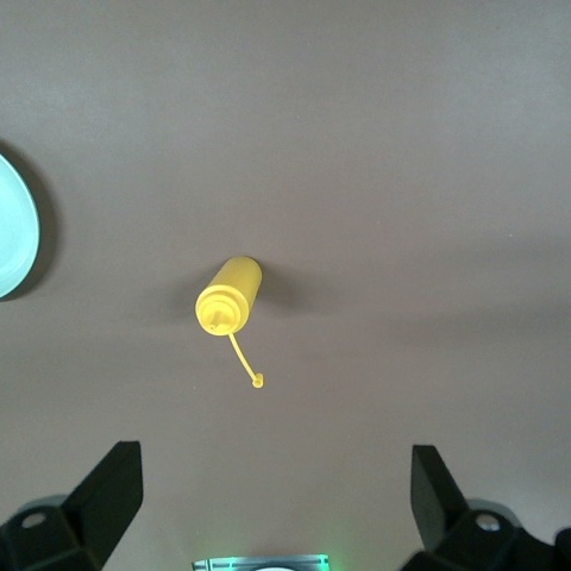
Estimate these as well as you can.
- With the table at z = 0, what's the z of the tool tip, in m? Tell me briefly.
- The drop is 0.387 m.
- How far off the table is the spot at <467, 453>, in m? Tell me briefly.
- It's 0.000 m up.
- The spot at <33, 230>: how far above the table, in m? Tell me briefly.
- Its height is 0.019 m.
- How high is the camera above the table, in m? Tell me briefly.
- The camera is at 0.528 m.
